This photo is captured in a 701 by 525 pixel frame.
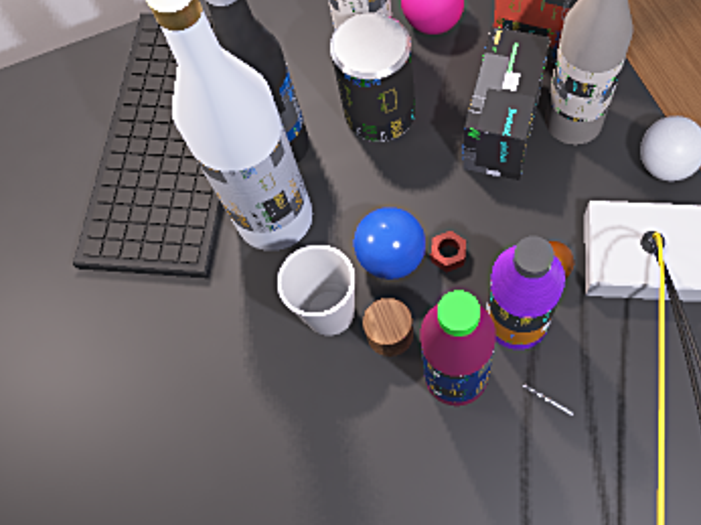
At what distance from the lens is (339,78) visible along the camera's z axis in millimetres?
724

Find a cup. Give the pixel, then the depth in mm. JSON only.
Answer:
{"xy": [319, 288], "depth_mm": 721}

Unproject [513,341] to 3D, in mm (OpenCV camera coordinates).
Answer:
(146, 71, 667)

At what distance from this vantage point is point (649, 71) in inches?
68.47

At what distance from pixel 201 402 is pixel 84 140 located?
31.6cm

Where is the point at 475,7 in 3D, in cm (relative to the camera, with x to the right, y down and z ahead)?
(13.9, -28.2, 85.0)

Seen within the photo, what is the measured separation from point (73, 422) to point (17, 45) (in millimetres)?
582

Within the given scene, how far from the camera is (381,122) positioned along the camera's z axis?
2.489 ft

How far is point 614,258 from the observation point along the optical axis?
0.677 meters

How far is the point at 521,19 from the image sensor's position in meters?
0.770

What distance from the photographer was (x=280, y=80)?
2.254 feet

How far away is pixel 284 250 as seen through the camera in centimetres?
75.7

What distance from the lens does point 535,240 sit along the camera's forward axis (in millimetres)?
568

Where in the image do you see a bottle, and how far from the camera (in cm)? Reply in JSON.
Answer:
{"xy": [456, 349], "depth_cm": 55.0}
